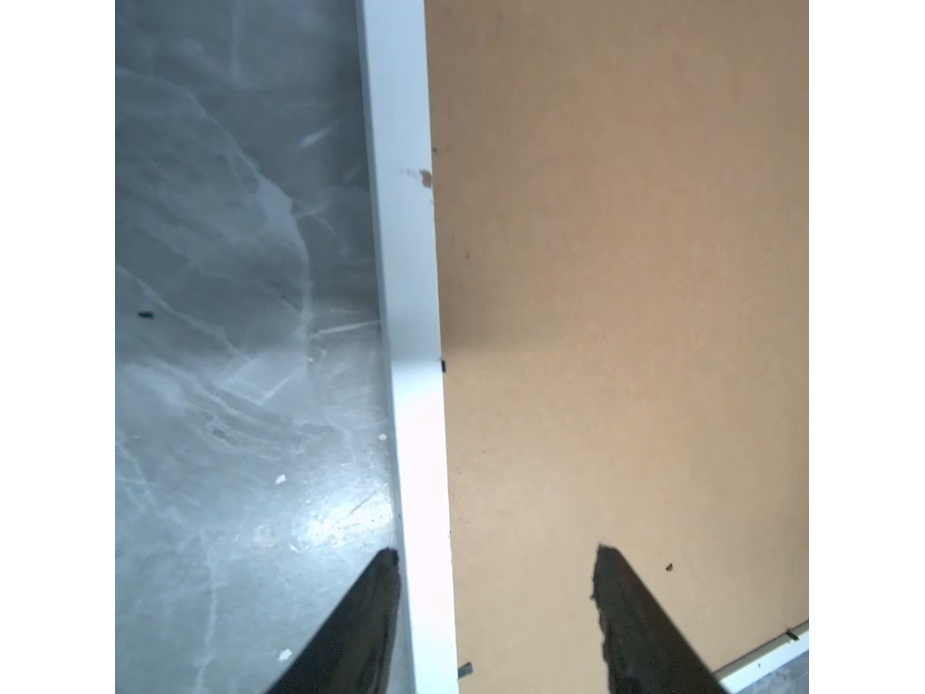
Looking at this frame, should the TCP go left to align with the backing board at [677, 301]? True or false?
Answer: False
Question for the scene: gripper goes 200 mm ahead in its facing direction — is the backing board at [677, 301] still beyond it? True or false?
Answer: False
